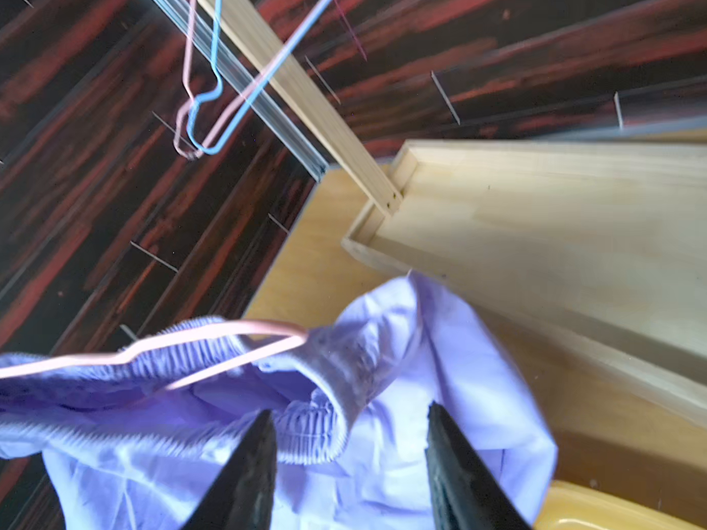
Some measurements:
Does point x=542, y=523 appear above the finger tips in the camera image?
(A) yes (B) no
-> B
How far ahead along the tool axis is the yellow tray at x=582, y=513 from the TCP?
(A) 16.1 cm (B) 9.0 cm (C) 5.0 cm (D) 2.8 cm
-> B
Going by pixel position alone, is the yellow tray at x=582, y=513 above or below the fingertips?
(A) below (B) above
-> A
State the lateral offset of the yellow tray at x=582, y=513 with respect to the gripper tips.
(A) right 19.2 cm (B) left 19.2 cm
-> A
